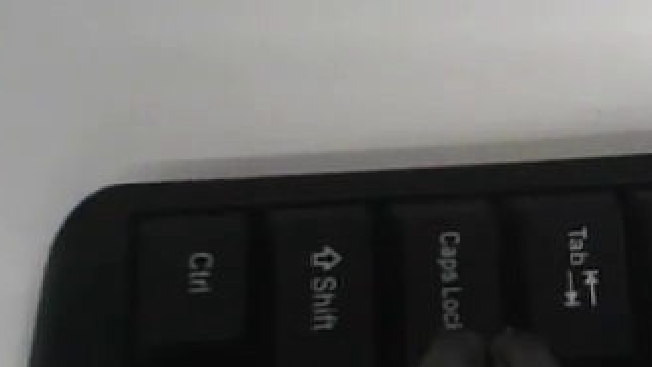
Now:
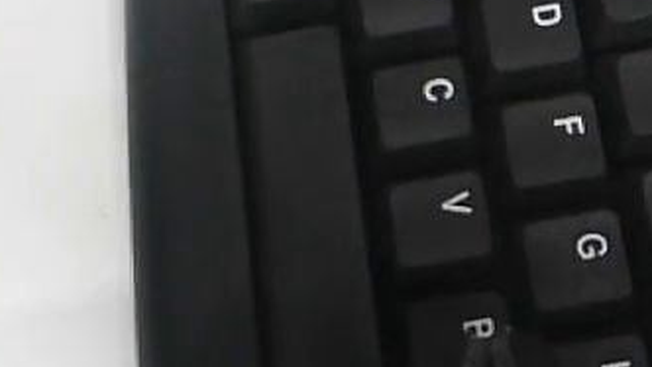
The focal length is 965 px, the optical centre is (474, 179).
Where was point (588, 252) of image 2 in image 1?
out of view
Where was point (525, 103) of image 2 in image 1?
out of view
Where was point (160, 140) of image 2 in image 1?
out of view
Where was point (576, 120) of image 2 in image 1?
out of view
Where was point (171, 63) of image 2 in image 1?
out of view
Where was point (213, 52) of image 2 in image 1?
out of view
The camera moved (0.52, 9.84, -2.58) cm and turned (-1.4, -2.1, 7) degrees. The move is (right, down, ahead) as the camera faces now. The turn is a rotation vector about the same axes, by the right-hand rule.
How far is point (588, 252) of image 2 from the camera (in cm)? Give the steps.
In image 1: out of view, so can't triangulate
Estimated depth ≈ 14.2 cm
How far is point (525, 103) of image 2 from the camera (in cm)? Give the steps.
In image 1: out of view, so can't triangulate
Estimated depth ≈ 14.8 cm
